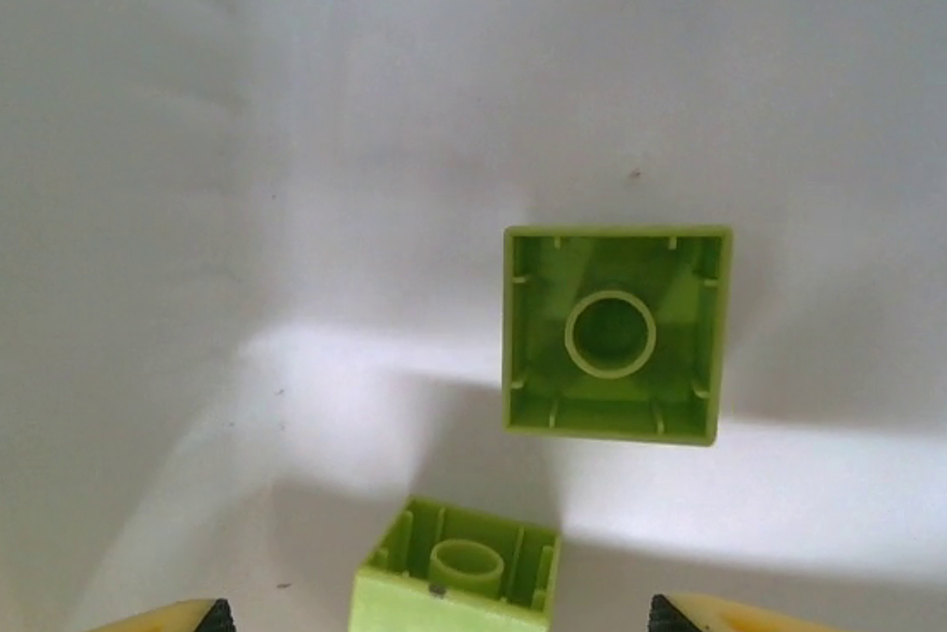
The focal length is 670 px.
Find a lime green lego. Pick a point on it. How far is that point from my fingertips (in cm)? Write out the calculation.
Where the fingertips would meet: pixel (443, 627), depth ≈ 9.3 cm
Lime green lego: pixel (456, 622), depth ≈ 10.4 cm
Ahead = object depth − fingertip depth = 10.4 − 9.3 = 1.1 cm
Right of the fingertips ≈ 0.2 cm
Down from the fingertips ≈ 0.3 cm
Distance = √(ahead² + right² + down²) = √(1.1² + 0.2² + 0.3²) = 1.2 cm
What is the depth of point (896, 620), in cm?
11.9
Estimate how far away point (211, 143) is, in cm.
11.7
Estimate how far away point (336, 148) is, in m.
0.124
